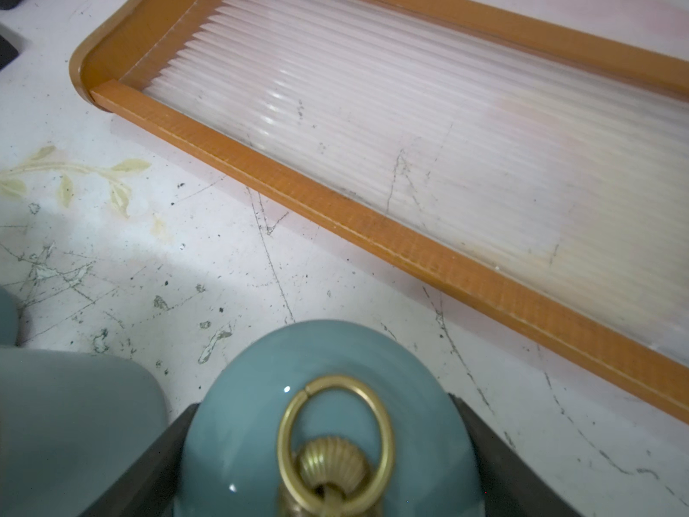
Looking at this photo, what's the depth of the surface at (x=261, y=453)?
~6.4 cm
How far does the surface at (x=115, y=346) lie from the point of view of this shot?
~15.5 cm
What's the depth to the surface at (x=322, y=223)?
~15.7 cm
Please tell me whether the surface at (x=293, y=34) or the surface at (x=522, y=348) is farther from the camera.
the surface at (x=293, y=34)
